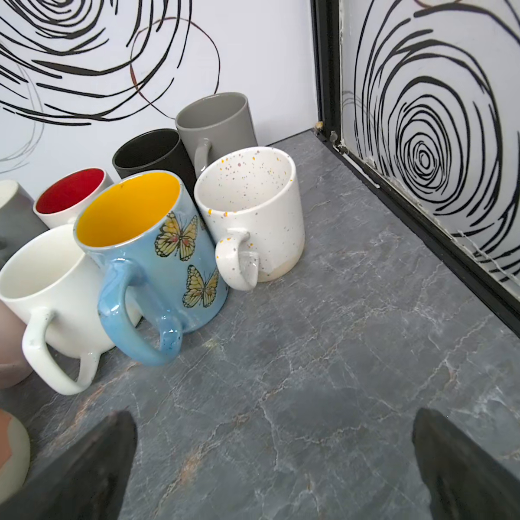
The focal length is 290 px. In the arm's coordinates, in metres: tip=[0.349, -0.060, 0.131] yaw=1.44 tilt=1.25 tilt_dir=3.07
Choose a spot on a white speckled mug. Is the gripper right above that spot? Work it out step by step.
White speckled mug: pixel (250, 211)
Going straight down, the gripper lands at: (310, 493)
Error right in the picture ≈ -0.024 m
Error up in the picture ≈ 0.146 m
Picture right, in the arm's axes = (cos(yaw), sin(yaw)) = (cos(1.44), sin(1.44)) = (0.130, 0.991)
Picture up, in the arm's axes = (-sin(yaw), cos(yaw)) = (-0.991, 0.130)
Move = error right · picture right + error up · picture up = -0.024 · (0.130, 0.991) + 0.146 · (-0.991, 0.130) = (-0.148, -0.005) m
New position = tip + move = (0.349, -0.060) + (-0.148, -0.005) = (0.201, -0.065) m
Length of the move = √((-0.148)² + (-0.005)²) = 0.148 m
Lined up (within 0.02 m)? 0.148 ≥ 0.02, so no
